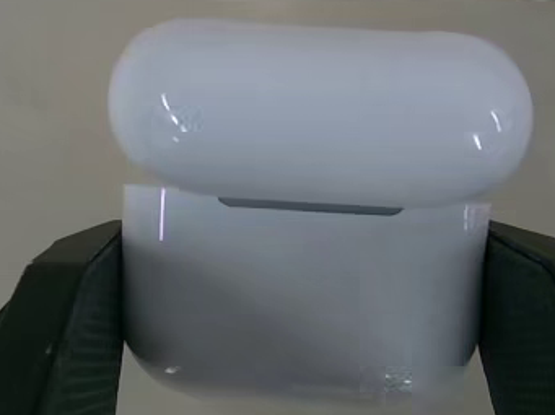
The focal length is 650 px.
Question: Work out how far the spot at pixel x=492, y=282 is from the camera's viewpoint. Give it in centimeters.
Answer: 8.8 centimeters

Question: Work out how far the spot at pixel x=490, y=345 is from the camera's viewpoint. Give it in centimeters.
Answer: 8.9 centimeters

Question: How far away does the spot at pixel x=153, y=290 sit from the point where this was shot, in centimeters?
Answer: 8.5 centimeters

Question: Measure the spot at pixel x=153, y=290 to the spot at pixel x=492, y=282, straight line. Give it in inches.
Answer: 1.8 inches

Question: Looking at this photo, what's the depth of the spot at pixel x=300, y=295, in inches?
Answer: 3.3 inches

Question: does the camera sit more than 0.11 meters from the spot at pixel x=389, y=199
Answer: no

